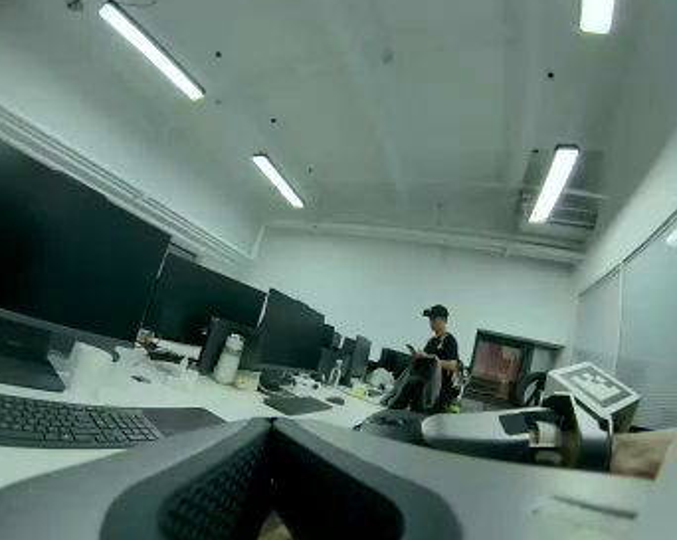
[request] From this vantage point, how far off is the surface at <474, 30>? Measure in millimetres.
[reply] Around 2079mm
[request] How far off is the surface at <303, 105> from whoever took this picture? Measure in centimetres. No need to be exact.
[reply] Around 317cm
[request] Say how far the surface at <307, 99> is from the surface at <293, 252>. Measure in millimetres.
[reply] Around 2597mm
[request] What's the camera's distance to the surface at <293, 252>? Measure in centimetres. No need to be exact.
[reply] Around 507cm
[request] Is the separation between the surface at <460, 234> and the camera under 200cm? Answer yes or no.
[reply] No
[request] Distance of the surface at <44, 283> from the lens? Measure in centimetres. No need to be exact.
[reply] Around 41cm
